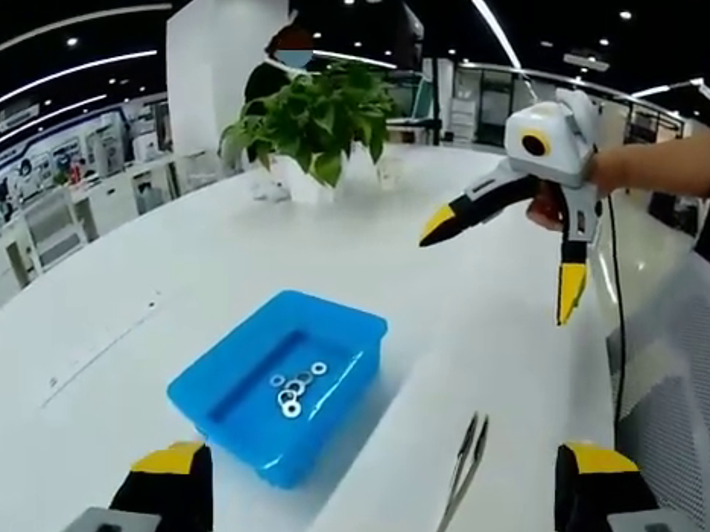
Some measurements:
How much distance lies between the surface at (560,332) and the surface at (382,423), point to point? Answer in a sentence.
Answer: A straight line from the surface at (560,332) to the surface at (382,423) would be 0.246 meters long.
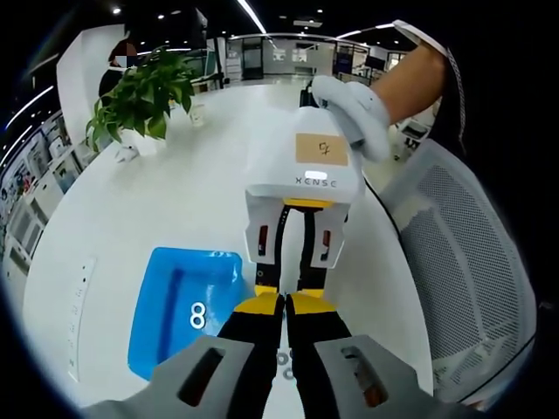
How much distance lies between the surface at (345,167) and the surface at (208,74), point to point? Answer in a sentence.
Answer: A straight line from the surface at (345,167) to the surface at (208,74) would be 1.755 meters long.
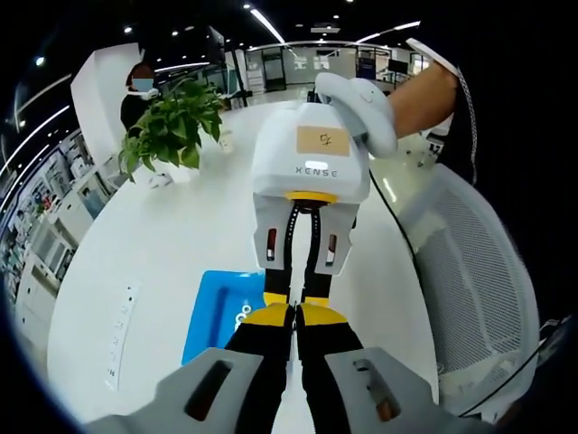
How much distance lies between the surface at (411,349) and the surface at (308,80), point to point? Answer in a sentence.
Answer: A straight line from the surface at (411,349) to the surface at (308,80) would be 6.253 meters long.
